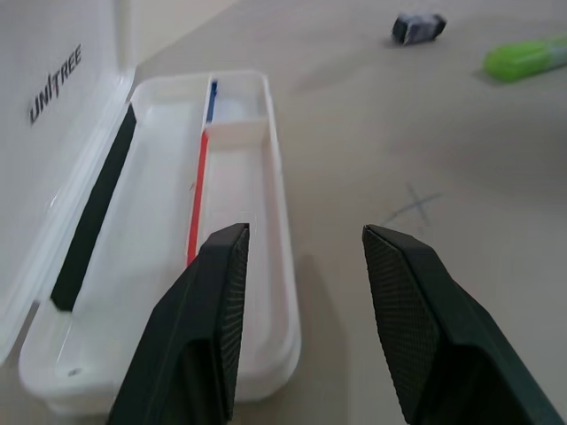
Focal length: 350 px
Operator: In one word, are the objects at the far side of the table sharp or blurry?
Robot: Blurry
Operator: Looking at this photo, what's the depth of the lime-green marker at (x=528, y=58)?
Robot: The camera is 0.217 m from the lime-green marker at (x=528, y=58).
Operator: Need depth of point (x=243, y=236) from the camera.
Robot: Roughly 0.100 m from the viewpoint.
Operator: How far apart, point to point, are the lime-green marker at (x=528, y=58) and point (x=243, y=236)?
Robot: Just about 0.228 m.
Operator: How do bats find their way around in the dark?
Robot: Many bats use echolocation, making high-pitched calls and listening for the echoes.
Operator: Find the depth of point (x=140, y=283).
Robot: It's roughly 0.133 m from the lens.
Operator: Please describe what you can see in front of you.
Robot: I see my two dark gripper fingers above a pale tabletop with an X marked on it. To the left is an open white case with UNITREE on its lid, holding a thin red item and a blue one. Farther back on the right are a bright green object and a small dark one.
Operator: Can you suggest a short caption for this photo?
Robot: A robot gripper hovers over a tabletop beside an open white case.
